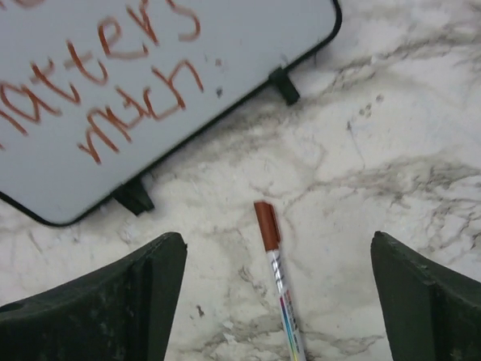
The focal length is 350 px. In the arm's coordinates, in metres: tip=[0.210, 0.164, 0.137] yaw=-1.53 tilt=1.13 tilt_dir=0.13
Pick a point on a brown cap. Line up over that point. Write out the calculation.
Brown cap: pixel (265, 210)
Where the gripper would land: (316, 260)
Gap right in the picture ≈ -0.039 m
Gap up in the picture ≈ 0.040 m
Picture right, in the arm's axes = (cos(yaw), sin(yaw)) = (cos(-1.53), sin(-1.53)) = (0.041, -0.999)
Picture up, in the arm's axes = (-sin(yaw), cos(yaw)) = (0.999, 0.041)
Move = gap right × picture right + gap up × picture up = -0.039 × (0.041, -0.999) + 0.040 × (0.999, 0.041) = (0.038, 0.041) m
New position = tip + move = (0.210, 0.164) + (0.038, 0.041) = (0.248, 0.205) m
Length of the move = √(0.038² + 0.041²) = 0.056 m
Lined up to begin with (within 0.02 m)? 0.056 ≥ 0.02, so no
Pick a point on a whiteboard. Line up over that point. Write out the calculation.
Whiteboard: pixel (89, 81)
Where the gripper would land: (316, 260)
Gap right in the picture ≈ -0.144 m
Gap up in the picture ≈ 0.119 m
Picture right, in the arm's axes = (cos(yaw), sin(yaw)) = (cos(-1.53), sin(-1.53)) = (0.041, -0.999)
Picture up, in the arm's axes = (-sin(yaw), cos(yaw)) = (0.999, 0.041)
Move = gap right × picture right + gap up × picture up = -0.144 × (0.041, -0.999) + 0.119 × (0.999, 0.041) = (0.113, 0.149) m
New position = tip + move = (0.210, 0.164) + (0.113, 0.149) = (0.323, 0.313) m
Length of the move = √(0.113² + 0.149²) = 0.187 m
Lined up to begin with (within 0.02 m)? 0.187 ≥ 0.02, so no
